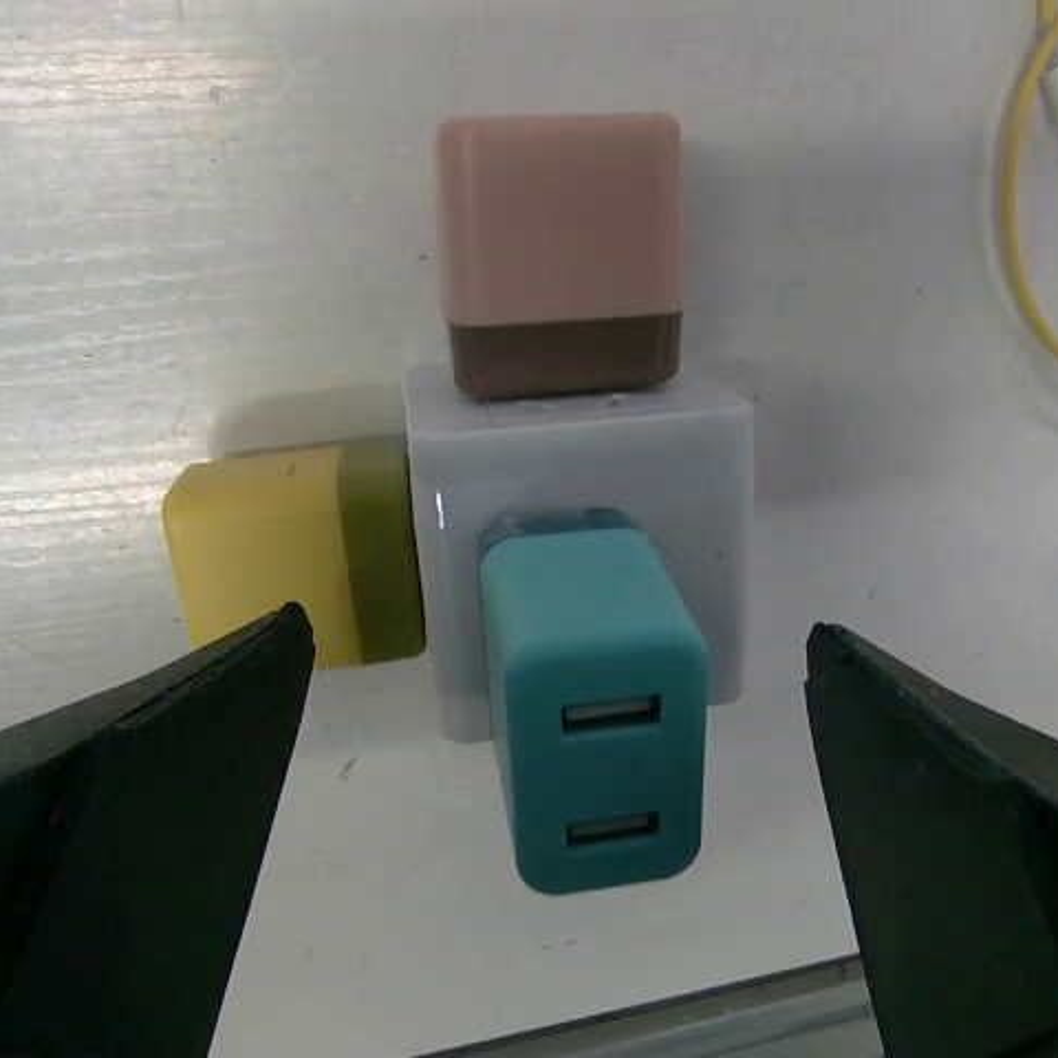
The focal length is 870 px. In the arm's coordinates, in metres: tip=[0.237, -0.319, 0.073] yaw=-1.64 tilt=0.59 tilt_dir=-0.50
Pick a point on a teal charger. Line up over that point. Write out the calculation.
Teal charger: pixel (598, 651)
Going straight down, the gripper lands at: (557, 637)
Error right in the picture ~ -0.004 m
Error up in the picture ~ 0.019 m
Picture right, in the arm's axes = (cos(yaw), sin(yaw)) = (cos(-1.64), sin(-1.64)) = (-0.069, -0.998)
Picture up, in the arm's axes = (-sin(yaw), cos(yaw)) = (0.998, -0.069)
Move = error right * picture right + error up * picture up = -0.004 * (-0.069, -0.998) + 0.019 * (0.998, -0.069) = (0.019, 0.003) m
Goal = tip + move = (0.237, -0.319) + (0.019, 0.003) = (0.256, -0.316) m
Length of the move = sqrt(0.019**2 + 0.003**2) = 0.019 m
Lined up before the move (within 0.02 m)? 0.019 < 0.02, so yes
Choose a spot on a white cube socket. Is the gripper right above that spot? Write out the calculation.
White cube socket: pixel (662, 452)
Going straight down, the gripper lands at: (557, 637)
Error right in the picture ~ 0.018 m
Error up in the picture ~ 0.032 m
Picture right, in the arm's axes = (cos(yaw), sin(yaw)) = (cos(-1.64), sin(-1.64)) = (-0.069, -0.998)
Picture up, in the arm's axes = (-sin(yaw), cos(yaw)) = (0.998, -0.069)
Move = error right * picture right + error up * picture up = 0.018 * (-0.069, -0.998) + 0.032 * (0.998, -0.069) = (0.031, -0.020) m
Goal = tip + move = (0.237, -0.319) + (0.031, -0.020) = (0.268, -0.339) m
Length of the move = sqrt(0.031**2 + (-0.020)**2) = 0.037 m
Lined up (within 0.02 m)? 0.037 >= 0.02, so no
